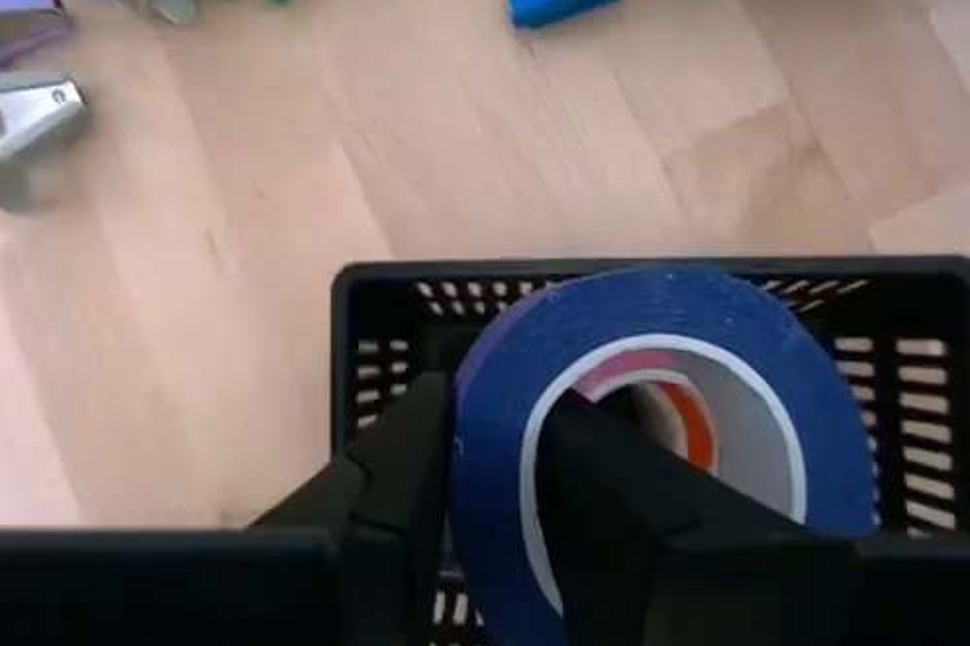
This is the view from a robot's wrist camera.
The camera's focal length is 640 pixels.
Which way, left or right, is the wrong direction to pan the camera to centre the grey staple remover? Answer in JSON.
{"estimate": "right"}
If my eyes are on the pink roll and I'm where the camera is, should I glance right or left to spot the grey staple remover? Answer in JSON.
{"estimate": "left"}
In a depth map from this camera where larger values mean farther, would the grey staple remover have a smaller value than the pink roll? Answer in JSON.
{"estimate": "no"}
